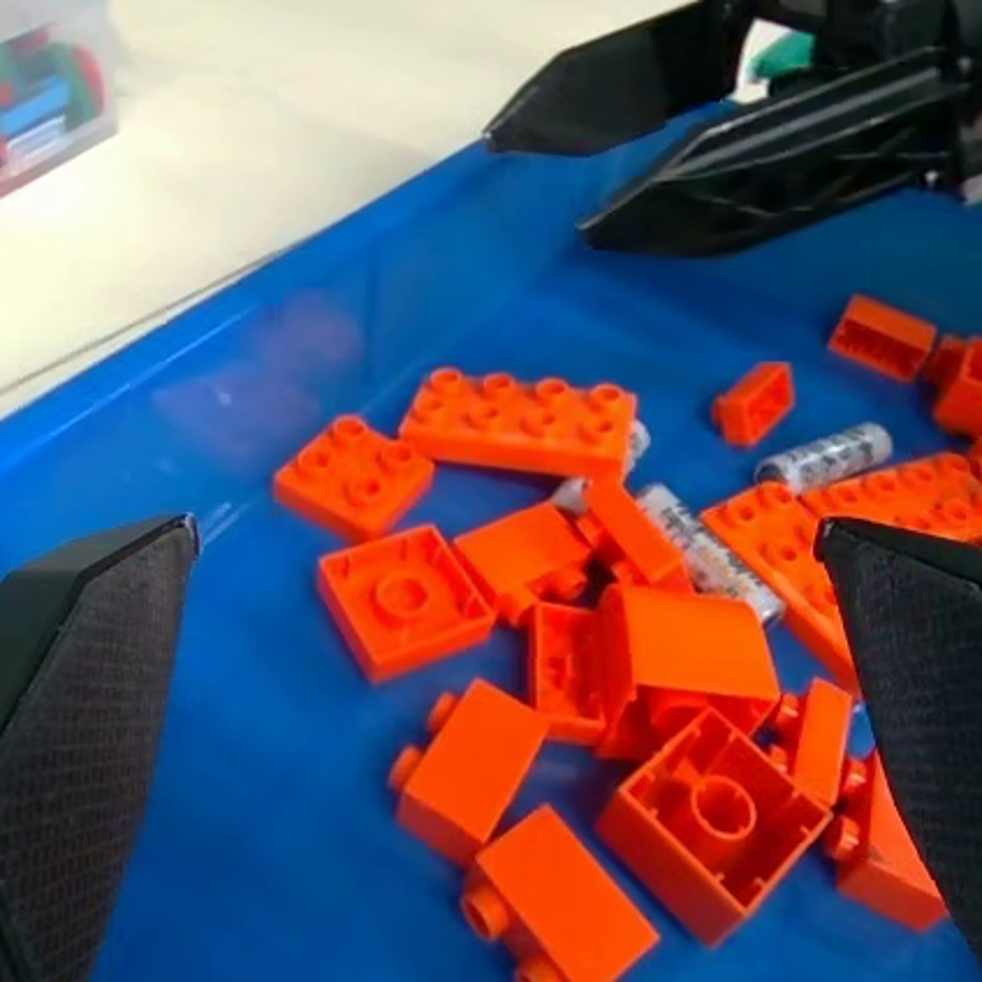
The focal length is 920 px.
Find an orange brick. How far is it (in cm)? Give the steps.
Pixel: (459, 783)
Edges: (421, 837), (505, 693)
Size in the image = √((505 − 421)² + (837 − 693)²) = 167 px
Real size ≈ 3.3 cm
Distance = focal length × real size ÷ size in the image = 920 × 3.3 ÷ 167 = 18.2 cm
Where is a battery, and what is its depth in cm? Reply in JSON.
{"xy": [855, 450], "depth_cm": 26.8}
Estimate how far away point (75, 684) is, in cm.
7.0
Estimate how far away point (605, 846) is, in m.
0.18
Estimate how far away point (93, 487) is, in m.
0.18
